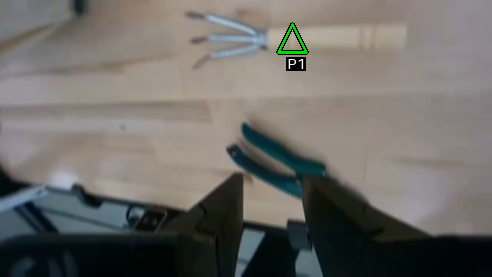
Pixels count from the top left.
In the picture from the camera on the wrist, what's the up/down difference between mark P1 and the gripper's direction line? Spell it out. Six centimetres up
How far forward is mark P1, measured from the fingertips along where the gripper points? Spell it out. Ten centimetres
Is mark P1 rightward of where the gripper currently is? Yes
